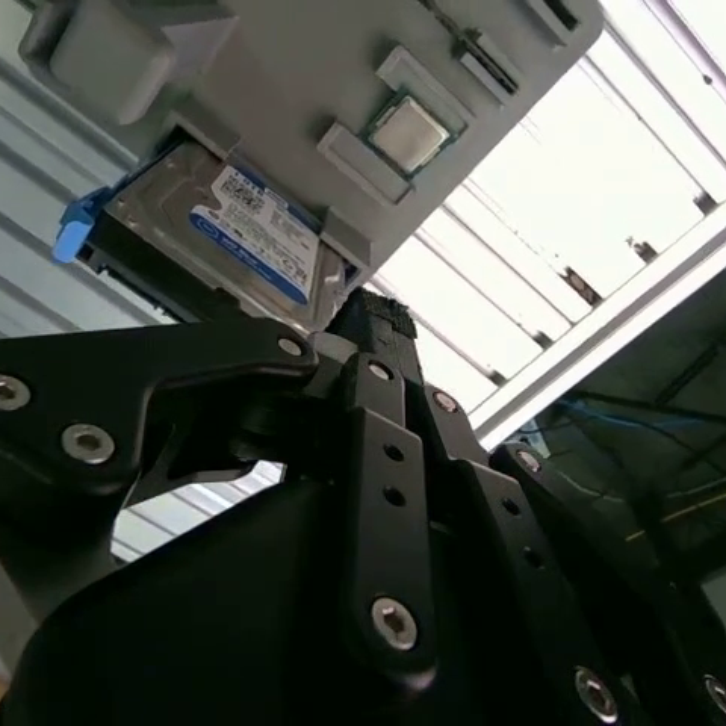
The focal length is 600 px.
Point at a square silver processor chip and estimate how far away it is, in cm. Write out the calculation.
Location: (409, 136)
Edges: (385, 113), (431, 157)
Apparent span = sqrt((431 - 385)^2 + (157 - 113)^2) = 64 px
Real span ≈ 3.3 cm
Distance = focal length * real span / apparent span = 600 * 3.3 / 64 = 30.9 cm
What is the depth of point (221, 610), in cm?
6.7
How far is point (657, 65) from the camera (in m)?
0.307
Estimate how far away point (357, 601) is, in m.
0.066
